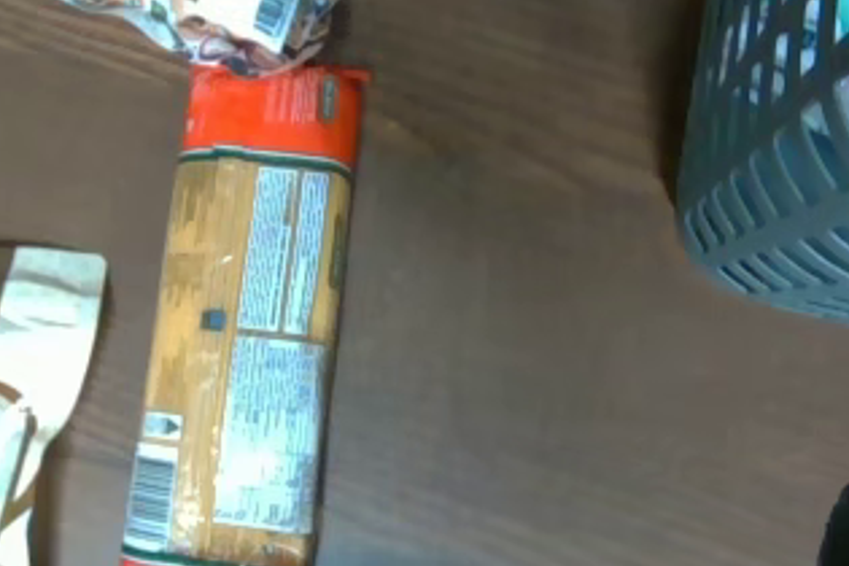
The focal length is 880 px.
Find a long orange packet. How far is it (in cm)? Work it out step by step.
Position in the image: (252, 284)
Opposite edges: (149, 374), (323, 393)
Size in the image = sqrt((323 - 149)^2 + (393 - 374)^2) = 175 px
Actual size: about 7.9 cm
Distance = focal length * actual size / size in the image = 880 * 7.9 / 175 = 39.7 cm
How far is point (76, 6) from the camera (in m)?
0.46
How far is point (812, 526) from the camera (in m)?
0.39
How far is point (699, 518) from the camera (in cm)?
39.2
